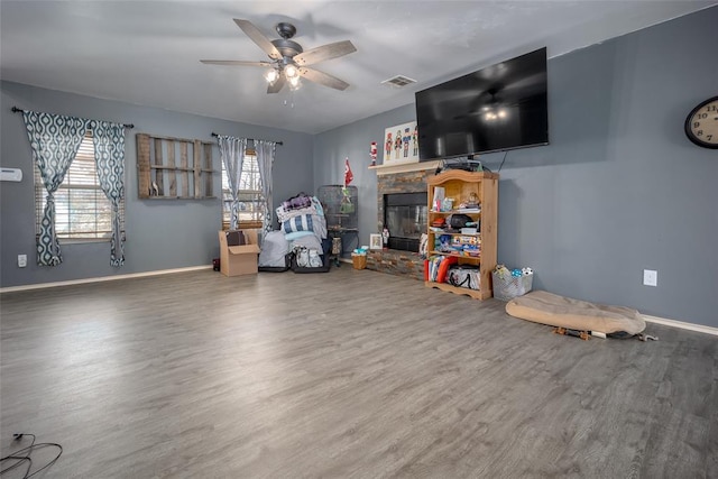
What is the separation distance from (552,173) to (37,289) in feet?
20.4

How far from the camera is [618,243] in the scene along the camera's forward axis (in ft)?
10.3

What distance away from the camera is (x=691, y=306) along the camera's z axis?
278 centimetres

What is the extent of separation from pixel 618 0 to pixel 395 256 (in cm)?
355

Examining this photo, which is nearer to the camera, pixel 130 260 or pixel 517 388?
pixel 517 388

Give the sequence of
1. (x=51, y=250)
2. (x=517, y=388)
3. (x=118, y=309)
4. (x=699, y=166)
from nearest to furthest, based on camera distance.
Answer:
1. (x=517, y=388)
2. (x=699, y=166)
3. (x=118, y=309)
4. (x=51, y=250)

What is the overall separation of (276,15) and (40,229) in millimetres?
4136

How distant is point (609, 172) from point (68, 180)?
636cm

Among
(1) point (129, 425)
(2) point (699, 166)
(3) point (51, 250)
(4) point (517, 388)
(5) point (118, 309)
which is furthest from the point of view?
(3) point (51, 250)

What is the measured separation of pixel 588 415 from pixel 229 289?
3.77 m

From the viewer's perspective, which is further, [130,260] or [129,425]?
[130,260]

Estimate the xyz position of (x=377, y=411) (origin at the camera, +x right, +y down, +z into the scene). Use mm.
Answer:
(91, 843, 1687)

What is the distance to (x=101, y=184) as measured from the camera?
15.7 feet

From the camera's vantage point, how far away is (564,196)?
138 inches

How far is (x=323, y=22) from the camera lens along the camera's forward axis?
281cm

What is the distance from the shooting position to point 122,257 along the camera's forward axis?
496 centimetres

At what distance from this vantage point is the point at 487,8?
2.63 m

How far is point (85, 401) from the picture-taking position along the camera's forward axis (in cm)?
178

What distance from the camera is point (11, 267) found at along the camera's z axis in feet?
13.8

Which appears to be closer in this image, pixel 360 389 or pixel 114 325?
pixel 360 389

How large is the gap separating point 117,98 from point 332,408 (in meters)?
5.22

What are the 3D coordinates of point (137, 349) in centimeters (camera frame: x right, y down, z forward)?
(-157, 78, 243)

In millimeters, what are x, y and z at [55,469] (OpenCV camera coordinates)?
(-1153, 873, 1304)
